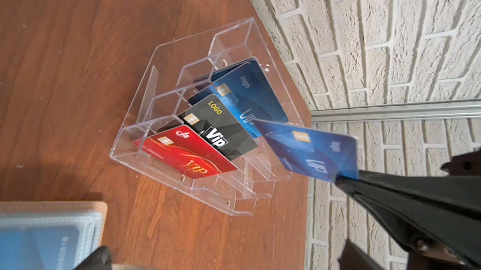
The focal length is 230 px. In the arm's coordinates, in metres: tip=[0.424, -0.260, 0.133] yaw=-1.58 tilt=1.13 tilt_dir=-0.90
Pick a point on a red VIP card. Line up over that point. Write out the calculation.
Red VIP card: pixel (176, 146)
Going straight down, the gripper lands at: (100, 220)
Error right in the picture ≈ 0.056 m
Error up in the picture ≈ 0.044 m
Picture right, in the arm's axes = (cos(yaw), sin(yaw)) = (cos(-1.58), sin(-1.58)) = (-0.009, -1.000)
Picture up, in the arm's axes = (-sin(yaw), cos(yaw)) = (1.000, -0.009)
Move = error right × picture right + error up × picture up = 0.056 × (-0.009, -1.000) + 0.044 × (1.000, -0.009) = (0.043, -0.056) m
Goal = tip + move = (0.424, -0.260) + (0.043, -0.056) = (0.467, -0.316) m
Length of the move = √(0.043² + (-0.056)²) = 0.071 m
Lined up to begin with (within 0.02 m)? 0.071 ≥ 0.02, so no
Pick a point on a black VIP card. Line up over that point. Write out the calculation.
Black VIP card: pixel (208, 117)
Going straight down, the gripper lands at: (100, 220)
Error right in the picture ≈ 0.061 m
Error up in the picture ≈ 0.065 m
Picture right, in the arm's axes = (cos(yaw), sin(yaw)) = (cos(-1.58), sin(-1.58)) = (-0.009, -1.000)
Picture up, in the arm's axes = (-sin(yaw), cos(yaw)) = (1.000, -0.009)
Move = error right × picture right + error up × picture up = 0.061 × (-0.009, -1.000) + 0.065 × (1.000, -0.009) = (0.064, -0.062) m
Goal = tip + move = (0.424, -0.260) + (0.064, -0.062) = (0.488, -0.322) m
Length of the move = √(0.064² + (-0.062)²) = 0.089 m
Lined up to begin with (within 0.02 m)? 0.089 ≥ 0.02, so no
